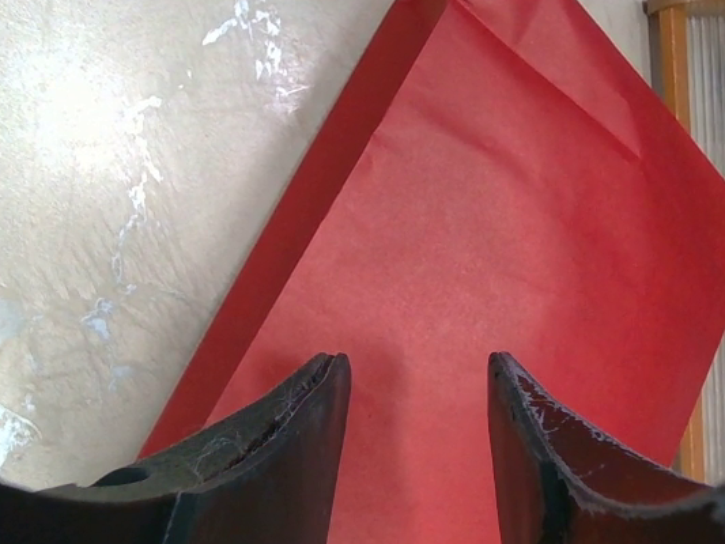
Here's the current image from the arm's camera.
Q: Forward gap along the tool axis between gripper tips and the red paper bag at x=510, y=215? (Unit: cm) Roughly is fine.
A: approx. 9 cm
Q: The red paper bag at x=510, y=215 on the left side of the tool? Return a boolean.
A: false
